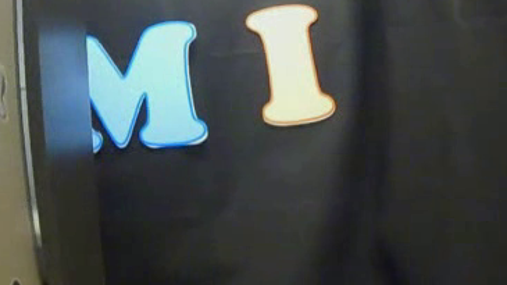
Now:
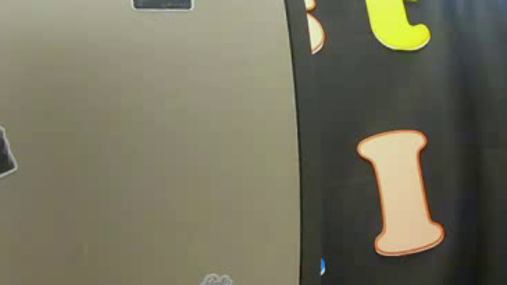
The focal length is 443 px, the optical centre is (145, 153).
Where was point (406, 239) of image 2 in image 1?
[295, 110]
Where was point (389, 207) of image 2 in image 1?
[277, 78]
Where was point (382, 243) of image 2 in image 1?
[270, 113]
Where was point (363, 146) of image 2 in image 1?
[251, 19]
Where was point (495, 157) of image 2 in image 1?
[395, 35]
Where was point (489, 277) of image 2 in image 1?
[391, 156]
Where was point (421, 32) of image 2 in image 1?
out of view
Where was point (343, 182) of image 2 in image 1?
[232, 52]
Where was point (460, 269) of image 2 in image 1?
[357, 142]
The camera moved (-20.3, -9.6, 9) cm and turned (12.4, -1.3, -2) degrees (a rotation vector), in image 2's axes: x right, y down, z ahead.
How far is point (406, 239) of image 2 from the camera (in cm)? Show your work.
In image 1: (295, 110)
Lens distortion: too large to triangulate
Depth ≈ 77.9 cm
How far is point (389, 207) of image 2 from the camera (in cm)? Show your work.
In image 1: (277, 78)
Lens distortion: too large to triangulate
Depth ≈ 80.1 cm
